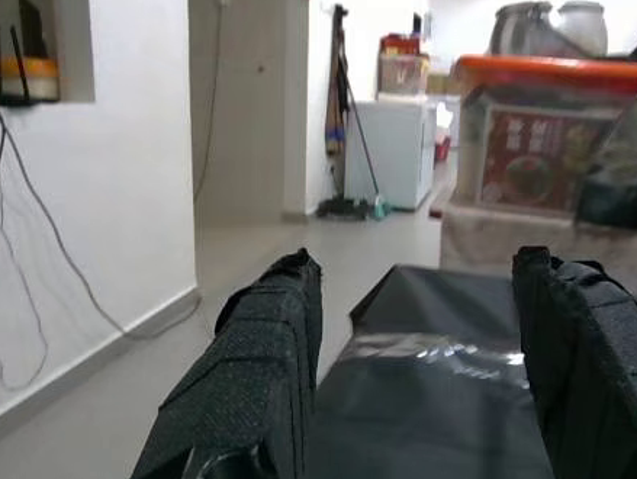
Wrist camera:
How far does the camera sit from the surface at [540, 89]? roughly 98.4 cm
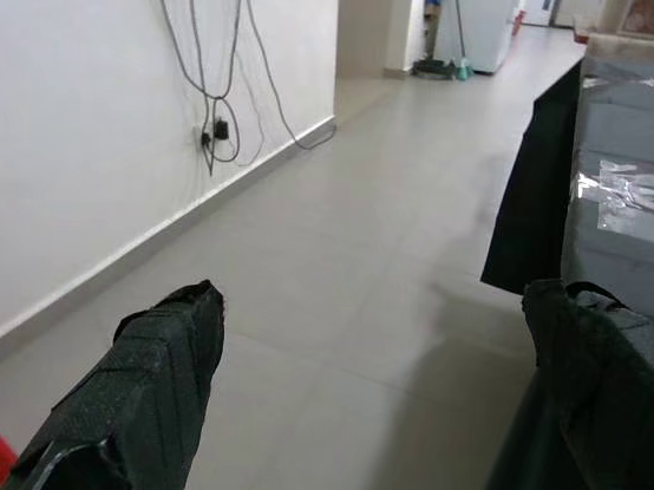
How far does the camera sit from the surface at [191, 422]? roughly 8.6 cm
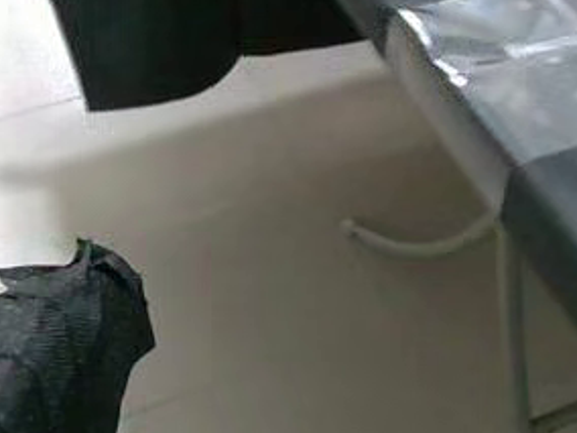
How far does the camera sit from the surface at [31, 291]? roughly 8.8 cm
